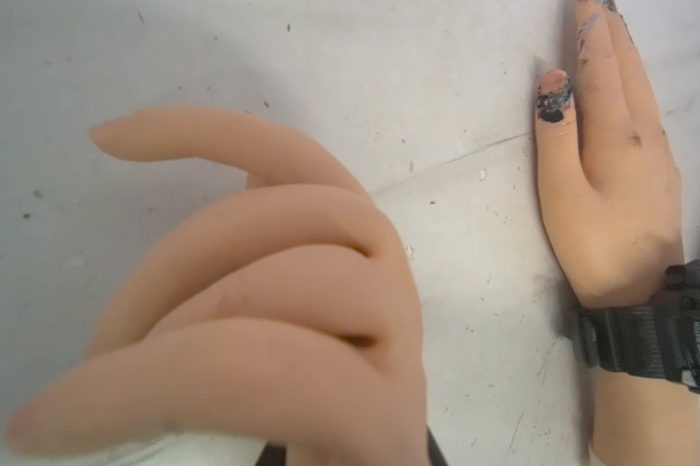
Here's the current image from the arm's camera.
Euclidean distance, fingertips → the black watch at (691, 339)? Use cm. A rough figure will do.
15
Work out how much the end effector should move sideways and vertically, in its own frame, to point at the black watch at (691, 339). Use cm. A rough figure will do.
right: 14 and down: 2
